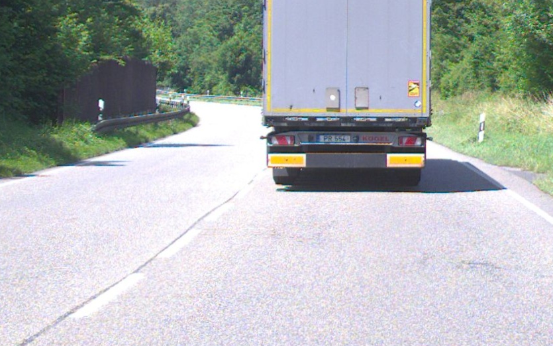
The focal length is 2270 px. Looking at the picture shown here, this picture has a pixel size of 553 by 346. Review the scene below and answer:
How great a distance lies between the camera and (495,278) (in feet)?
62.0

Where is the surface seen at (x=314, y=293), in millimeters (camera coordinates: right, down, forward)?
(291, 917, 17410)

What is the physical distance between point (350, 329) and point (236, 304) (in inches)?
81.8

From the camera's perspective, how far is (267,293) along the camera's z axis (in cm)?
1736

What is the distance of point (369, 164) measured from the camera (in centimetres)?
3353

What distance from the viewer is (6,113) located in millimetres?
60626

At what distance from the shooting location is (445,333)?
1447 cm

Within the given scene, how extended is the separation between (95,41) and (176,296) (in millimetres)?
55604

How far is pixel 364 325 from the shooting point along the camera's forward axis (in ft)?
49.1

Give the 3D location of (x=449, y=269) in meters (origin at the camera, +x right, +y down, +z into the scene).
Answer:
(1.49, 0.83, 19.59)

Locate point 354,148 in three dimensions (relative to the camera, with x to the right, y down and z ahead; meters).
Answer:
(1.20, -0.37, 34.69)

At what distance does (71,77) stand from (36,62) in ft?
7.55

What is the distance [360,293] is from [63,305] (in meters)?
2.36

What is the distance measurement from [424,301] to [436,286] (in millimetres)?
1387

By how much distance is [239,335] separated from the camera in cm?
1436

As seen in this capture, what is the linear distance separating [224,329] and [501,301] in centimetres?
273

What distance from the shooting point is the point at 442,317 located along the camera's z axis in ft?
50.9

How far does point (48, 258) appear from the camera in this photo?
21004 millimetres
